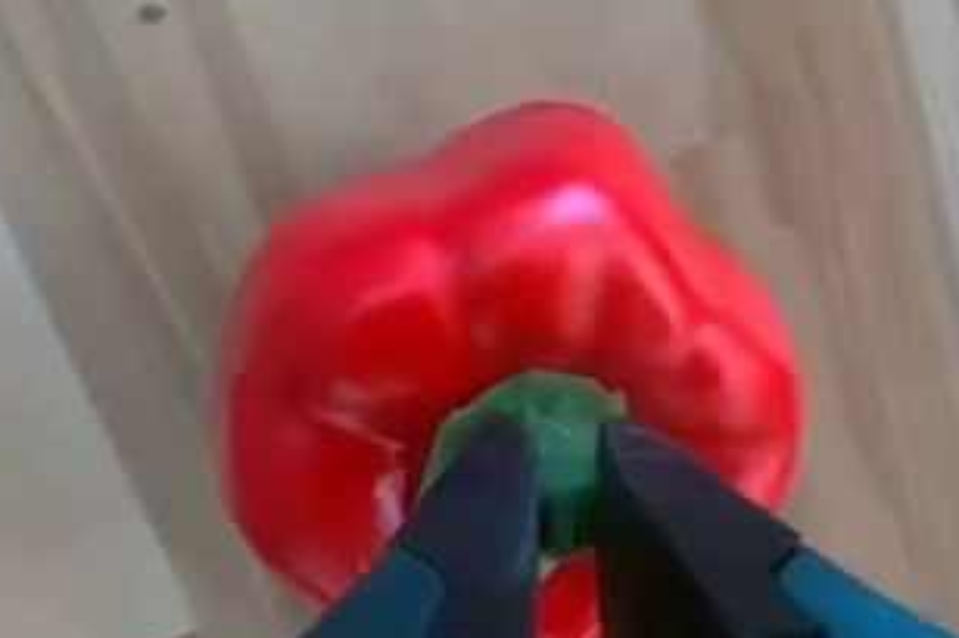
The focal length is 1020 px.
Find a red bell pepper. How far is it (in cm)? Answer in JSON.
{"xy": [509, 259], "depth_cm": 11.5}
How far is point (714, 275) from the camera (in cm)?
12.5
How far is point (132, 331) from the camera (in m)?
0.189
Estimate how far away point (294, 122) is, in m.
0.182
